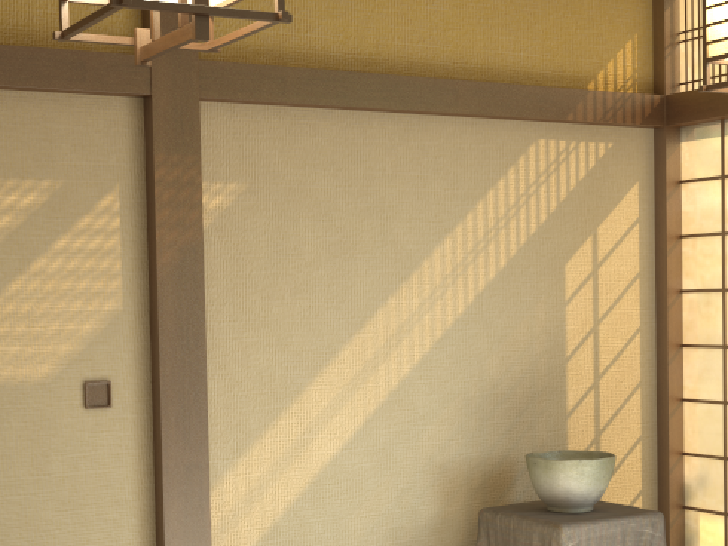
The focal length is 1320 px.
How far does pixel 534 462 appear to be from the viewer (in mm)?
5235

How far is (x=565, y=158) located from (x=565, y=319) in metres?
0.71

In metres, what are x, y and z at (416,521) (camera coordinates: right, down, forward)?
(0.22, 1.03, 5.42)

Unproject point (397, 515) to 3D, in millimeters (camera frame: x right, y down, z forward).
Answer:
(137, 998, 5367)

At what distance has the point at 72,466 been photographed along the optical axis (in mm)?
4657

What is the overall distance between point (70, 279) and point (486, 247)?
1844 mm

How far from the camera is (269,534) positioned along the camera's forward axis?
5057 mm

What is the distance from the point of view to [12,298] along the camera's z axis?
457 centimetres

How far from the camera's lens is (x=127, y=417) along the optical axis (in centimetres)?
477

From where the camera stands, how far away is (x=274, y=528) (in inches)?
200

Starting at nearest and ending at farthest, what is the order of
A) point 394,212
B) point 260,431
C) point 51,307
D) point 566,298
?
point 51,307 < point 260,431 < point 394,212 < point 566,298

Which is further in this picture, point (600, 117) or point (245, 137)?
point (600, 117)

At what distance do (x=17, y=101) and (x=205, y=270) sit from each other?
92 centimetres

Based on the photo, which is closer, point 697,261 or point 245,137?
point 245,137

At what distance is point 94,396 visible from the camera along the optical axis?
471 cm

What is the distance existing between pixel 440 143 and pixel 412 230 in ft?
1.29

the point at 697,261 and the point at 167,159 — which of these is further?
the point at 697,261

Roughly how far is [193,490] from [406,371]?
1.08 meters

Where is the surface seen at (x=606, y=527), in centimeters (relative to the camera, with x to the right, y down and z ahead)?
(94, 99, 508)

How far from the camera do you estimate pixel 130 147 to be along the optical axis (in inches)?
190

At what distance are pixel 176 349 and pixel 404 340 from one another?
1054 mm

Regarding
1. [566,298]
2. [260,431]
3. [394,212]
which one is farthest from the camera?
[566,298]

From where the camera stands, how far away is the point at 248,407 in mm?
5028
